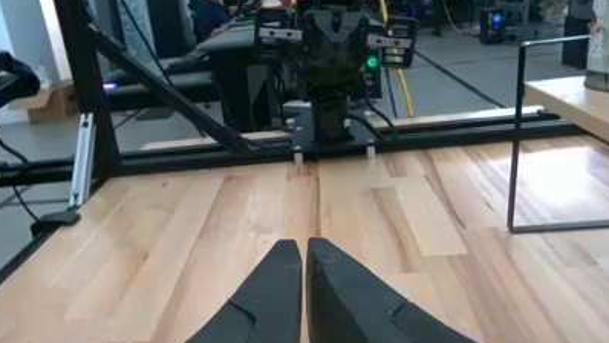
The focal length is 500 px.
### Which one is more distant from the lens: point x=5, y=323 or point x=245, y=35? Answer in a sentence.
I'd go with point x=245, y=35.

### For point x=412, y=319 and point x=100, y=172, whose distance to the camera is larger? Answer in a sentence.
Point x=100, y=172 is deeper.

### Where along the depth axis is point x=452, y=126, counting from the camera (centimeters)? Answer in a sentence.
I'd say 80.1cm.

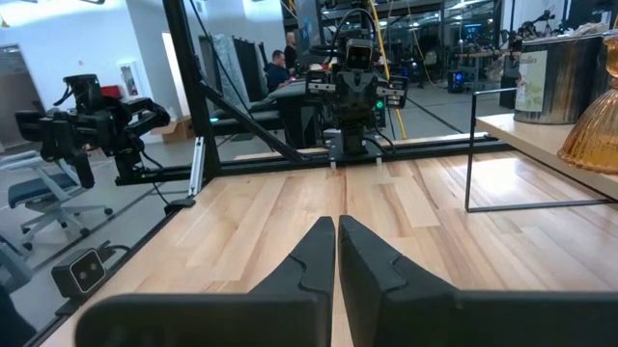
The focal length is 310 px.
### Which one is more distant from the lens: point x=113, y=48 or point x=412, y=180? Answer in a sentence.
I'd go with point x=113, y=48.

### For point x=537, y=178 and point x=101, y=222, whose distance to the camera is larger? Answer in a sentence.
Point x=101, y=222 is deeper.

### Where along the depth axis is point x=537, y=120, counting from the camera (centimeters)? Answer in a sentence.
I'd say 35.9cm.

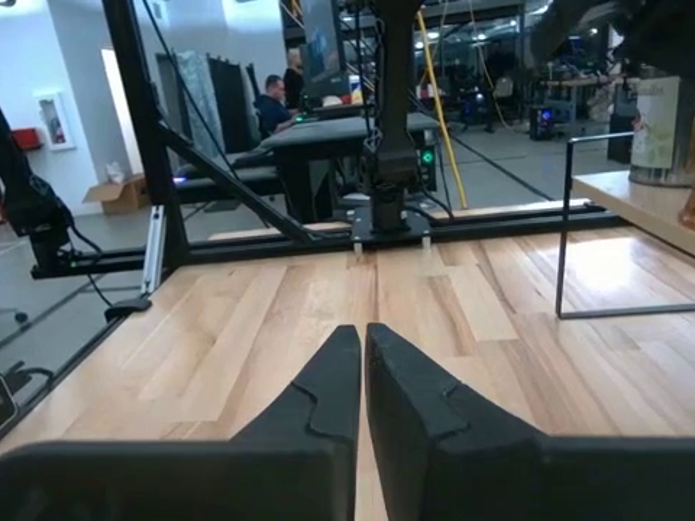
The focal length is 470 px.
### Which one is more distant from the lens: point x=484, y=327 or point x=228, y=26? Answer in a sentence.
I'd go with point x=228, y=26.

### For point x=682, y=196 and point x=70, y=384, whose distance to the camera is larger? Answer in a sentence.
Point x=70, y=384 is deeper.

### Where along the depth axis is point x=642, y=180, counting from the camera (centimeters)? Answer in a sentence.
I'd say 39.1cm.

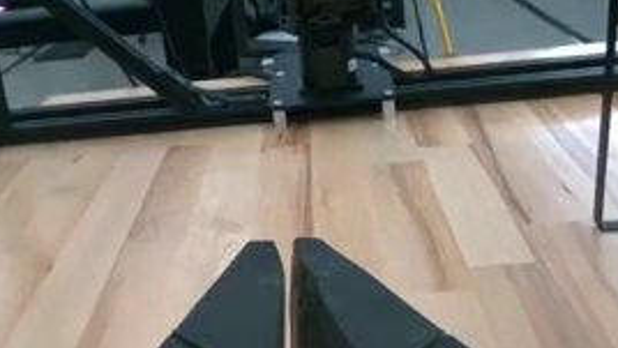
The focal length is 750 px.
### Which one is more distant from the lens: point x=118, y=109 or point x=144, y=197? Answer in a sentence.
I'd go with point x=118, y=109.

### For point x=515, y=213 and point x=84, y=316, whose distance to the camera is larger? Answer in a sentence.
Point x=515, y=213 is deeper.

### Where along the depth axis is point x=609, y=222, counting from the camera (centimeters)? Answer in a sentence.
I'd say 51.7cm.

